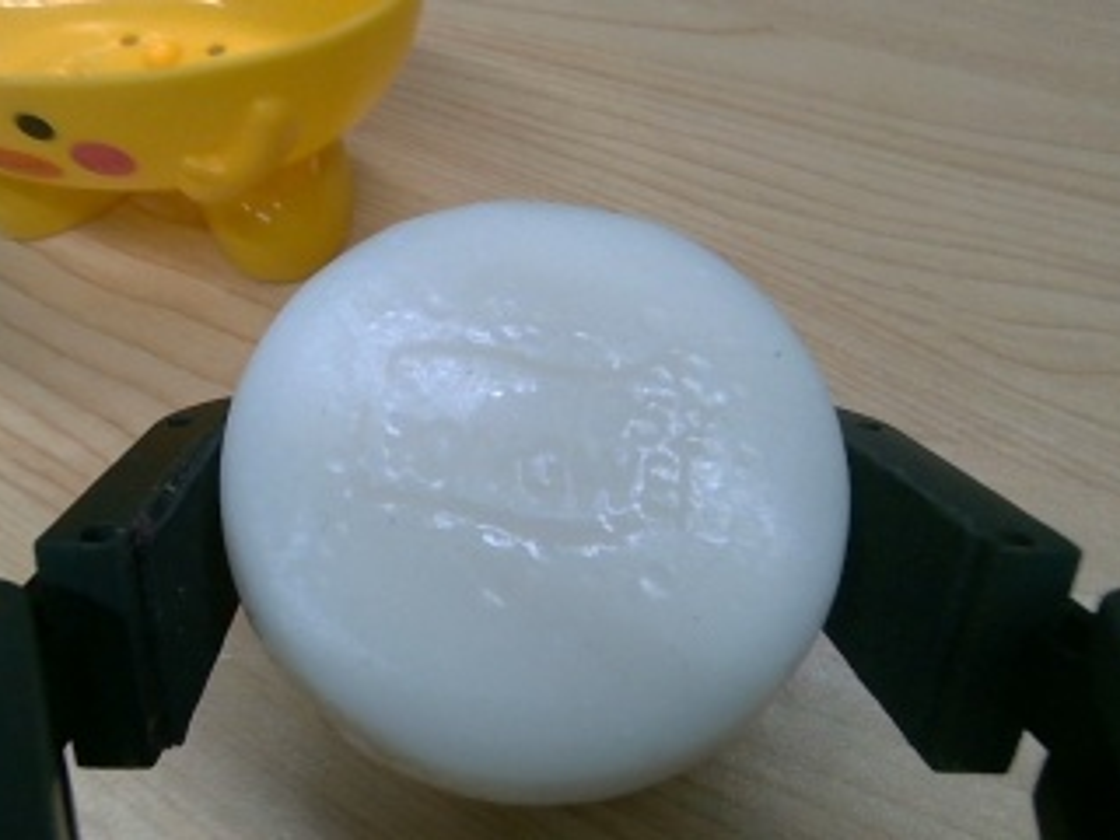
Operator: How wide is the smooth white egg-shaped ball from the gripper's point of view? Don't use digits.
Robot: six centimetres
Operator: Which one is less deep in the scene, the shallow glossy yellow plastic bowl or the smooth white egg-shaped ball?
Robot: the smooth white egg-shaped ball
